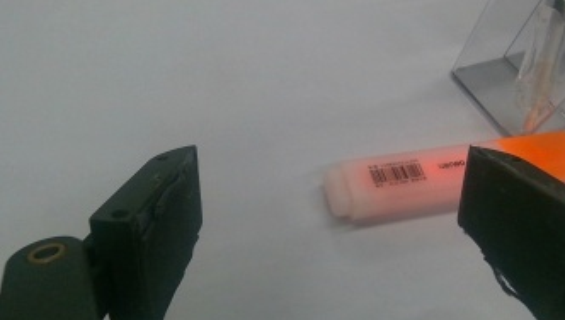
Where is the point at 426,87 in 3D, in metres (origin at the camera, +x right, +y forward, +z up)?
(0.082, 0.208, 0.041)

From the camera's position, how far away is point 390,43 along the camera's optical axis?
0.755 feet

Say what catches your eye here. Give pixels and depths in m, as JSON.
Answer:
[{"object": "orange highlighter", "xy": [443, 179], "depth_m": 0.152}]

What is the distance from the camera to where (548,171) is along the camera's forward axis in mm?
161

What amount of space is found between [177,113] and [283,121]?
5.3cm

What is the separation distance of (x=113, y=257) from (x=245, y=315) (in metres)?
0.08

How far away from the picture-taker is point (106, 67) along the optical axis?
203 millimetres

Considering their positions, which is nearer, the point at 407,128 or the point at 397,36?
the point at 407,128

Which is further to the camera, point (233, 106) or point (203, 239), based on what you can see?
point (233, 106)

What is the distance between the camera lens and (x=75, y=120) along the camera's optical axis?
18.1cm

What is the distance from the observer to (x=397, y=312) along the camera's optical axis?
13.5 centimetres

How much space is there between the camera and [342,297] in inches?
5.42

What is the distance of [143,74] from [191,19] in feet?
0.18

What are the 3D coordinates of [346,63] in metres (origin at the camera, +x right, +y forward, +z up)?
(0.038, 0.216, 0.056)

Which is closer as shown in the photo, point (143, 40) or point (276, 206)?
point (276, 206)

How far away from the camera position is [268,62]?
21.3cm

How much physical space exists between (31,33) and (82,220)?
0.13 meters

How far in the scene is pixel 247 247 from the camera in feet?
0.48
